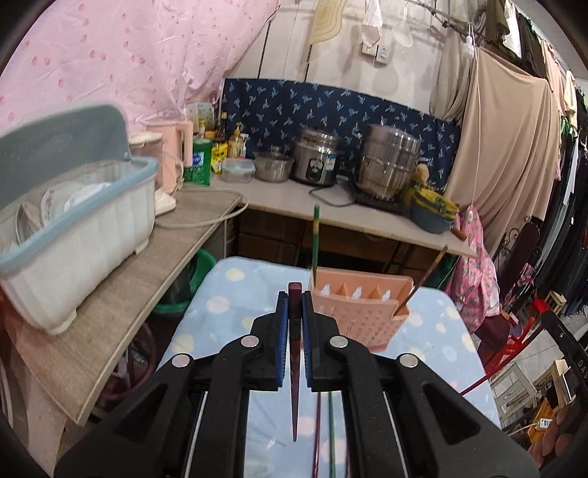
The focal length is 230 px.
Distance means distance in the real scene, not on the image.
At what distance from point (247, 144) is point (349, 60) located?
2.721 ft

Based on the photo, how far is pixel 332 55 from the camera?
1002mm

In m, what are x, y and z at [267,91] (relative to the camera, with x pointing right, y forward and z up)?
(-0.154, 1.072, 0.829)

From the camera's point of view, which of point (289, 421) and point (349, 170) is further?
point (349, 170)

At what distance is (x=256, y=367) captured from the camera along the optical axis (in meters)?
0.067

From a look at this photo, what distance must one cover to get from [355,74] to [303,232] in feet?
3.312

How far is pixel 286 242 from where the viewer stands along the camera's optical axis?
97.9 centimetres

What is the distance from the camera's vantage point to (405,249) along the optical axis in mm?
947

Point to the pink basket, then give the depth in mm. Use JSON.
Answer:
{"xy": [367, 313], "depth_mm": 321}

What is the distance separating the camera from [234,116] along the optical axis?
1.173 meters

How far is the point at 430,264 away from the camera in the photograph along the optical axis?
963 mm

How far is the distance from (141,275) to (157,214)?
239 millimetres

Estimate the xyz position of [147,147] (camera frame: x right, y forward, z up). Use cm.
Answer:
(-39.4, 47.6, 24.2)

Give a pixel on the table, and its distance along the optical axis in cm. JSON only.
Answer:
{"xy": [235, 294], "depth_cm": 46.3}

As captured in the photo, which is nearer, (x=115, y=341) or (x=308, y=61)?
(x=115, y=341)

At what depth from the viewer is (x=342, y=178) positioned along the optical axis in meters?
1.300

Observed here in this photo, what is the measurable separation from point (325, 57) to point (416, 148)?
781mm

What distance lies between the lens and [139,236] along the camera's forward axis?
375 mm

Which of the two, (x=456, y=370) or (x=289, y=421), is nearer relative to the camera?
(x=289, y=421)
